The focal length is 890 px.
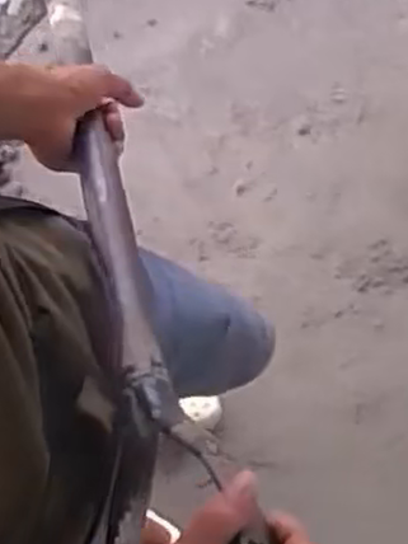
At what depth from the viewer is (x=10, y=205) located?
604 mm

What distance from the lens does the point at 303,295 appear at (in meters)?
1.65

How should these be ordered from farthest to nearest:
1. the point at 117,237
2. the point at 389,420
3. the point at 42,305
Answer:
the point at 389,420 > the point at 117,237 > the point at 42,305

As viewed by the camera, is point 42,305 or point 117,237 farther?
point 117,237

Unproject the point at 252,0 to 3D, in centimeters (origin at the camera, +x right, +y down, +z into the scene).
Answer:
(10.5, -58.1, 191.8)

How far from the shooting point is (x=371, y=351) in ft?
5.24

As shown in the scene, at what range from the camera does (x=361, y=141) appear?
5.682 feet

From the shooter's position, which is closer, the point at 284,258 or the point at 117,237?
the point at 117,237

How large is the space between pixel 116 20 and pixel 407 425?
3.484ft

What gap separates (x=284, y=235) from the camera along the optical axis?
1.69 meters

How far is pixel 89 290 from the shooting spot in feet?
2.05

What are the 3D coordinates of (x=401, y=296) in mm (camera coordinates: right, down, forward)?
(365, 46, 1618)

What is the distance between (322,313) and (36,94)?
39.75 inches

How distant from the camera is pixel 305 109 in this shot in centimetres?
182.9

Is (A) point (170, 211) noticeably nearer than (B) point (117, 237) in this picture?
No

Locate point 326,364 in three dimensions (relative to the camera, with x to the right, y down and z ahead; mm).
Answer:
(224, 169, 1605)

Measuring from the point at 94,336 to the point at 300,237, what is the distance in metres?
1.11

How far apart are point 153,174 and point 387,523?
2.592 ft

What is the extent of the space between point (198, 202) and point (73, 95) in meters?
0.98

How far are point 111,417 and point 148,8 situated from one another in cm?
151.8

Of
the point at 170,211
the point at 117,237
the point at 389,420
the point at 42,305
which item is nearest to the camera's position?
the point at 42,305

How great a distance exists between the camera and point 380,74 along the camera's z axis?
5.865ft

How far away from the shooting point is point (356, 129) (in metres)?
1.75
